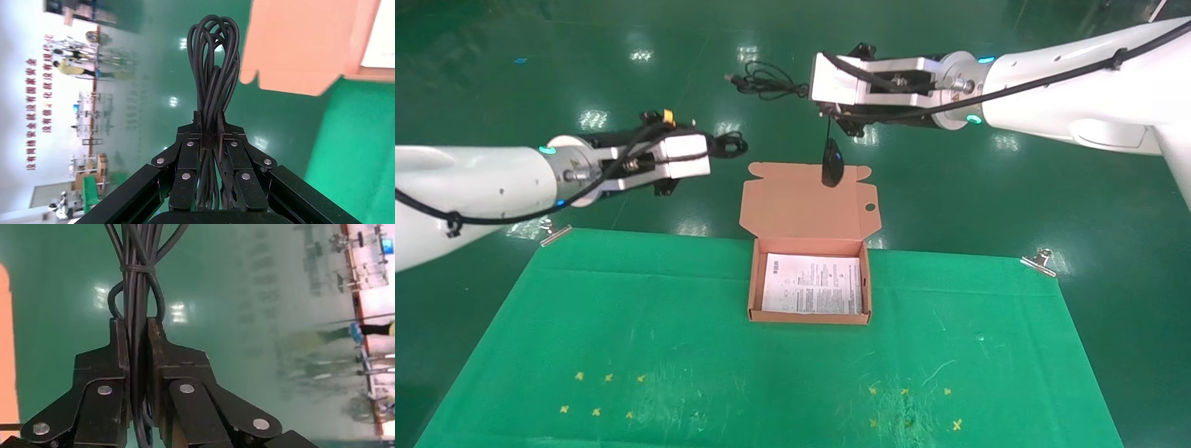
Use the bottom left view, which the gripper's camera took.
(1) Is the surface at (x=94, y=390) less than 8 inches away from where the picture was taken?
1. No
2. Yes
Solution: 2.
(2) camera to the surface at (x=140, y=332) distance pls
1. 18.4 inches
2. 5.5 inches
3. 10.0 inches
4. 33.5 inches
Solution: 2.
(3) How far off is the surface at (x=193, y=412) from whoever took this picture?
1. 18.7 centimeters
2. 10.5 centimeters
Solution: 2.
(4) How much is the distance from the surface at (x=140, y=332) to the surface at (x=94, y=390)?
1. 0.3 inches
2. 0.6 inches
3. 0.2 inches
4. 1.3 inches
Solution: 4.
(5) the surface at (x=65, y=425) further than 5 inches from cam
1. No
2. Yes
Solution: 1.
